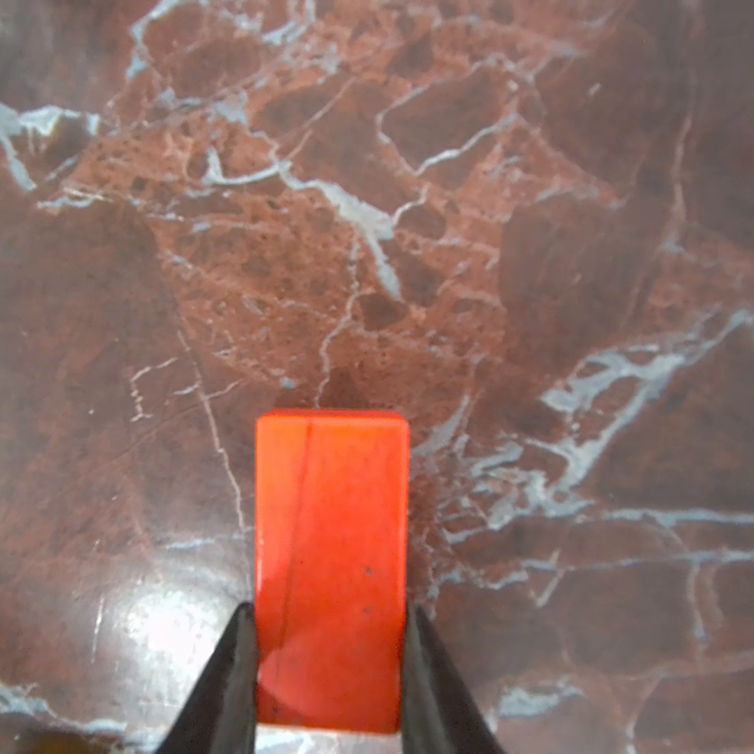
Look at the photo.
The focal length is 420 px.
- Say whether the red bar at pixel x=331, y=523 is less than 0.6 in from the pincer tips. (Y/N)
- N
